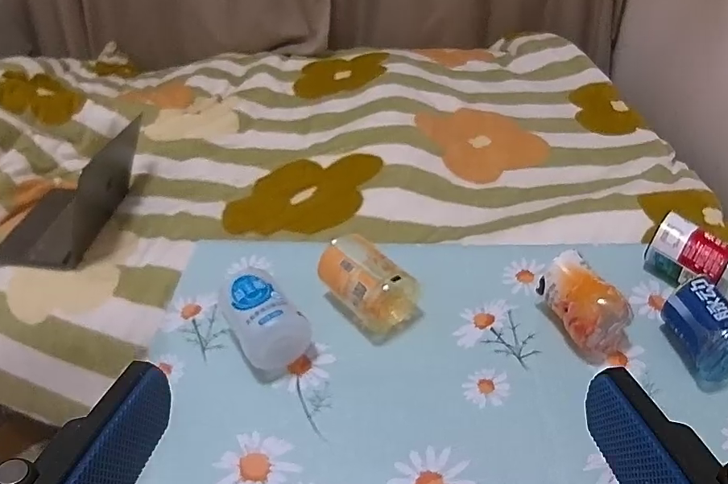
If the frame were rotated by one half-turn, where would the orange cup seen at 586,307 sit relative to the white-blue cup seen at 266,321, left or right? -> left
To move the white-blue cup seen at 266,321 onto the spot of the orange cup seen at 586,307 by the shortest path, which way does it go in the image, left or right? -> right
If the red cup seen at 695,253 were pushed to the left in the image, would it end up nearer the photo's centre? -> yes
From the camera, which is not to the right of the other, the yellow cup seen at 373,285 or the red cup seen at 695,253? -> the yellow cup
